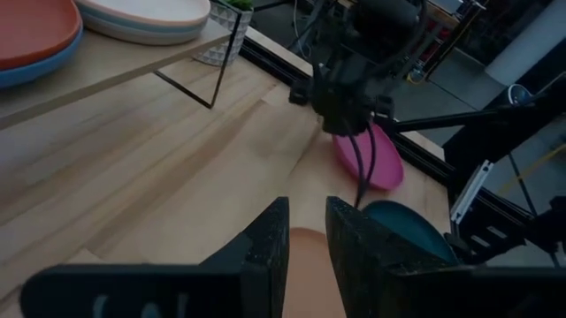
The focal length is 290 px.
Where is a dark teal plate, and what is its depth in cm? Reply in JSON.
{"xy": [402, 226], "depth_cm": 51.4}
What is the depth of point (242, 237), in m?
0.073
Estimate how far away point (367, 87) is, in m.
0.388
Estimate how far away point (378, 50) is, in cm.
36.6
